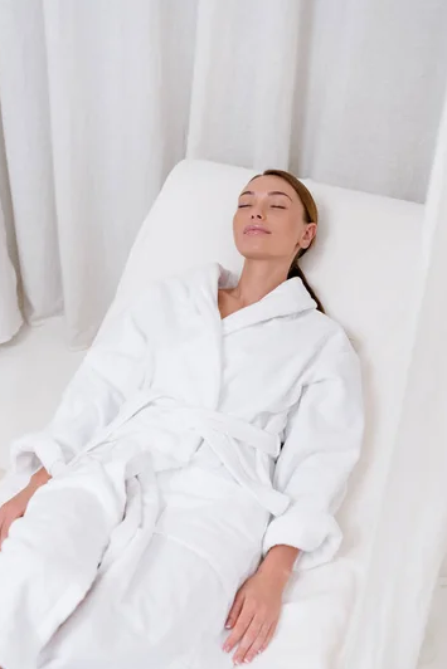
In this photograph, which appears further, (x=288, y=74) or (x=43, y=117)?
(x=43, y=117)

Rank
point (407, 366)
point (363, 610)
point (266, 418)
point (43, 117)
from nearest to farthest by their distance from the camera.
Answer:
point (407, 366), point (363, 610), point (266, 418), point (43, 117)

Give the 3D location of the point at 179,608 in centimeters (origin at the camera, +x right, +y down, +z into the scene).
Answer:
(-6, 37, 101)

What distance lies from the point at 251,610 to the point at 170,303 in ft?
1.94

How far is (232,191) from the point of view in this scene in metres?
1.60

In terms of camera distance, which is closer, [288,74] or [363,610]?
[363,610]

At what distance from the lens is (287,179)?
145 centimetres

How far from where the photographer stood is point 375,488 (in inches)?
51.7

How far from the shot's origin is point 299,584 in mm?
1174

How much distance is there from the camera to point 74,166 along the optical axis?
1919mm

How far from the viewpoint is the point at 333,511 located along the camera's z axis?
1219 millimetres

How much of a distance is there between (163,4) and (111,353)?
86cm

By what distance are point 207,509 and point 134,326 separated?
16.5 inches

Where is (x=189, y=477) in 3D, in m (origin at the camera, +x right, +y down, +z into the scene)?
(-0.06, 0.23, 1.20)

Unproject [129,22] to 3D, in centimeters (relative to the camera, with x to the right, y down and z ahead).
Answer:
(-22, -73, 173)

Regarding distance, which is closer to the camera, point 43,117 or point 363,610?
point 363,610

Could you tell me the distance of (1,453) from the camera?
1790 millimetres

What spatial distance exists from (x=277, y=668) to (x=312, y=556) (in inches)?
7.8

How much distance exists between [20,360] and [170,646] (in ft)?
4.26

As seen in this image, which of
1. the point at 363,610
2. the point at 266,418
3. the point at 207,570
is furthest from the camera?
the point at 266,418

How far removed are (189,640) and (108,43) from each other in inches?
54.0

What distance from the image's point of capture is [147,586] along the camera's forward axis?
40.4 inches

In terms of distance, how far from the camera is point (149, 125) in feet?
5.94
